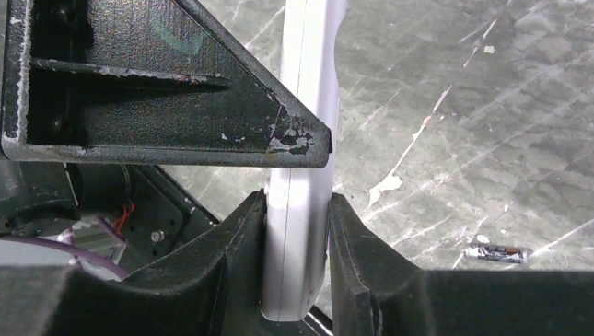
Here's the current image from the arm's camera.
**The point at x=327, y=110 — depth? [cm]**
13.1

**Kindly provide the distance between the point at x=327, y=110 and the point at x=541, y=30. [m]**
0.234

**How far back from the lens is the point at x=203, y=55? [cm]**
11.3

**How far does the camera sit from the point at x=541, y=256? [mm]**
279

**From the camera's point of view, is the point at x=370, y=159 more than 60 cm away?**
No.

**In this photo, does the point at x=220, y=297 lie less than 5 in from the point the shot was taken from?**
Yes.

